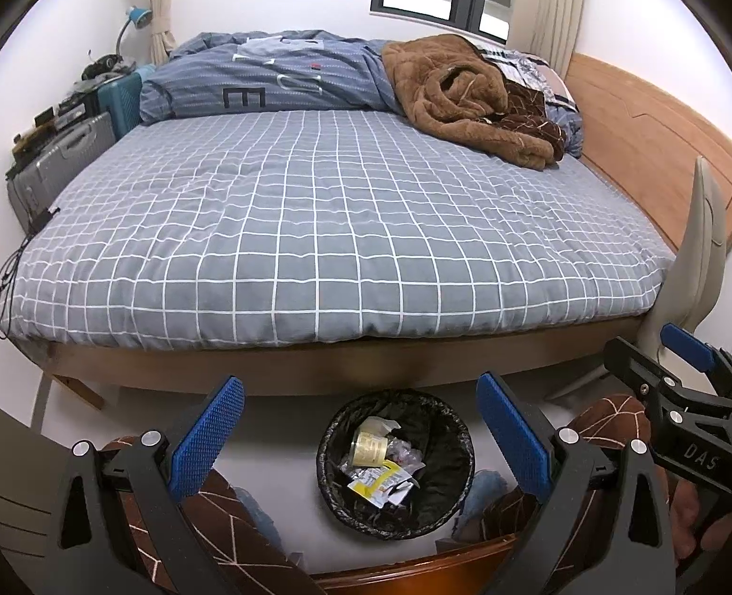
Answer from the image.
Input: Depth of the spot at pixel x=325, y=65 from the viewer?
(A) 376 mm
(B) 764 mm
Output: (B) 764 mm
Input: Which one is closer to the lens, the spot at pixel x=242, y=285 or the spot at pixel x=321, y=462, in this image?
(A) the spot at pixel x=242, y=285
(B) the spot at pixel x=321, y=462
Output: (A) the spot at pixel x=242, y=285
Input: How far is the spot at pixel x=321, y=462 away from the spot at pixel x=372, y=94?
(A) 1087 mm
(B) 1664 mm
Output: (A) 1087 mm
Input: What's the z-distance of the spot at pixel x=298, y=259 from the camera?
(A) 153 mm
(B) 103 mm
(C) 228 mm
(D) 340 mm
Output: (D) 340 mm
